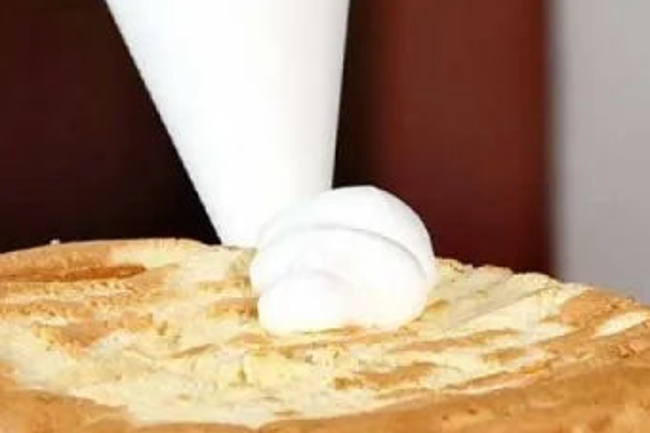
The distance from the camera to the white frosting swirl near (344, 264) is 1.1 metres.
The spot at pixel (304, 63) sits 1.2 metres from the camera.
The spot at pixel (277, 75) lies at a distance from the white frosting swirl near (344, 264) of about 0.1 metres.
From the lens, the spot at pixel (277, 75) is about 1.2 metres away.
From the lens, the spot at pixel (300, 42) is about 1.2 metres away.
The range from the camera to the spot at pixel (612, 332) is 1.1 metres.
